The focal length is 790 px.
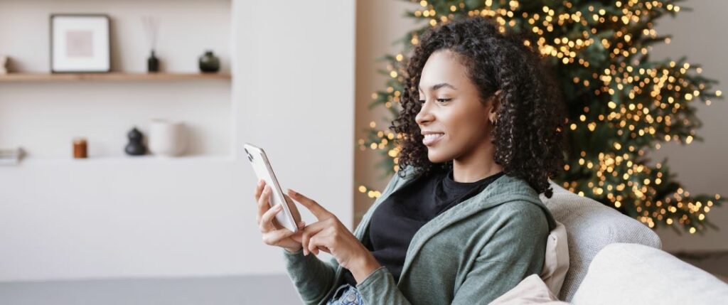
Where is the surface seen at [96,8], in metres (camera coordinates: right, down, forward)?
(-1.27, -0.69, 3.75)

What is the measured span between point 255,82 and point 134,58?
651 mm

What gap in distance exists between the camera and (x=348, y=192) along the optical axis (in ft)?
12.3

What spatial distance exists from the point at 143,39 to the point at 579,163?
214 cm

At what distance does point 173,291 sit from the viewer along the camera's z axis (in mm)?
3488

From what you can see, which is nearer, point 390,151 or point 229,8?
point 390,151

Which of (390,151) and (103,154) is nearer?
(390,151)

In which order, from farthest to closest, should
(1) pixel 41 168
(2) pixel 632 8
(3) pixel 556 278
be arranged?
(1) pixel 41 168, (2) pixel 632 8, (3) pixel 556 278

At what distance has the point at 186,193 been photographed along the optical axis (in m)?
3.66

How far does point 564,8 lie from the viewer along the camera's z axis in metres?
2.92

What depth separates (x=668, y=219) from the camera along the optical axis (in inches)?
121

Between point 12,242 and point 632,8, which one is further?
point 12,242

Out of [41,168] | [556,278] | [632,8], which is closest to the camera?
[556,278]

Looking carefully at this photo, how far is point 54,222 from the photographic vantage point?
3602 millimetres

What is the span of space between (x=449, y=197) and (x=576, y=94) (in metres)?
1.53

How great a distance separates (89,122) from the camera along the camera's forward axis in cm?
383

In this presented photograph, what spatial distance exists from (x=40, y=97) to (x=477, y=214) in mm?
2953

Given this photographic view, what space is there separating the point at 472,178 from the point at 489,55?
256 mm

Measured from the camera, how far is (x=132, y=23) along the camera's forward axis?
379cm

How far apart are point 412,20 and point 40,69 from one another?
1.80 m

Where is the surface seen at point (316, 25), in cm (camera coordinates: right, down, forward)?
(-22, -58, 363)

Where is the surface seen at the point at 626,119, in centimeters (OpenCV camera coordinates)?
(99, -13, 296)

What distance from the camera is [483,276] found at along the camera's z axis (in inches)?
54.6
